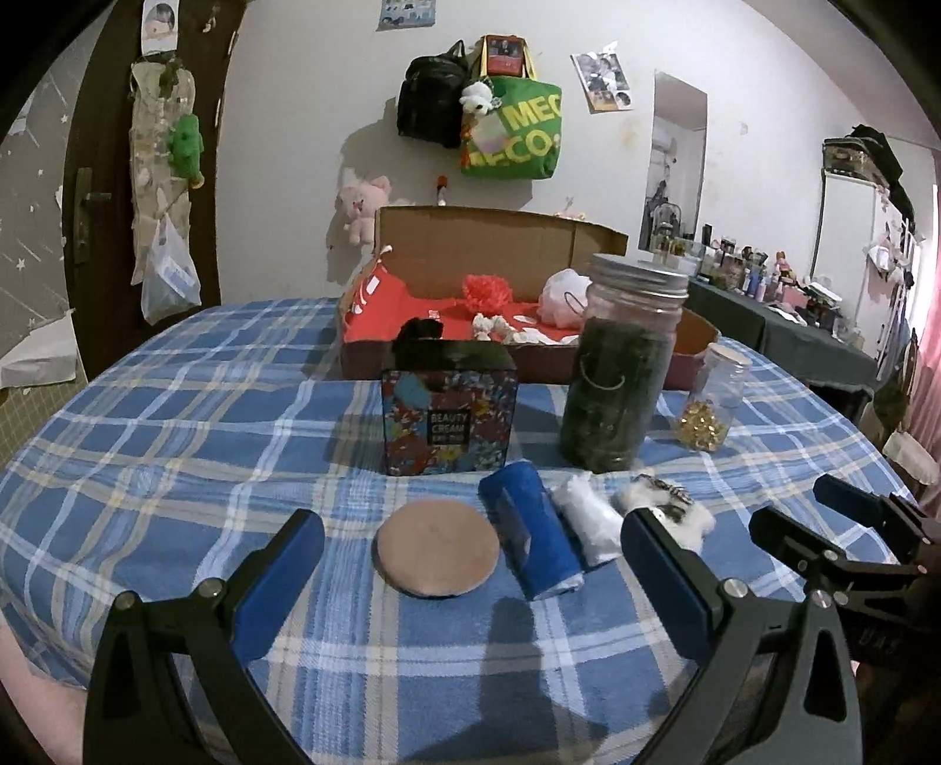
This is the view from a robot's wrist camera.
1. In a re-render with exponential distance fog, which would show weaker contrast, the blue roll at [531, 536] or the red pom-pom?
The red pom-pom
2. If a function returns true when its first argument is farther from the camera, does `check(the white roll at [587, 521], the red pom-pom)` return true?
No
